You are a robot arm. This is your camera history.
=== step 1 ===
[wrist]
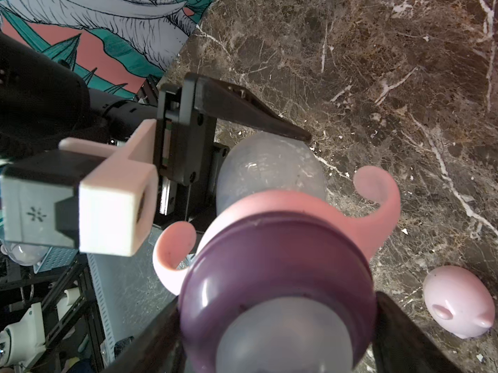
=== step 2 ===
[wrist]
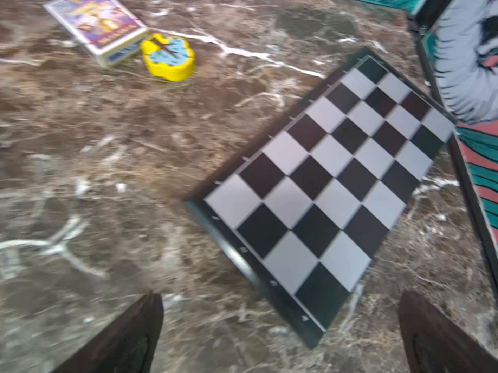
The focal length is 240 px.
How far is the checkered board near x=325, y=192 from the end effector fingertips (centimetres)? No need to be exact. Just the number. 13
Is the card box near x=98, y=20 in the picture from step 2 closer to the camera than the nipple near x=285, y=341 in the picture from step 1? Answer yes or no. no
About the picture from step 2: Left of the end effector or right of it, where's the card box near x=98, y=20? left
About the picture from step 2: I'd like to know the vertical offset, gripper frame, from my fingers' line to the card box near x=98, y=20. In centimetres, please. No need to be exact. up 11
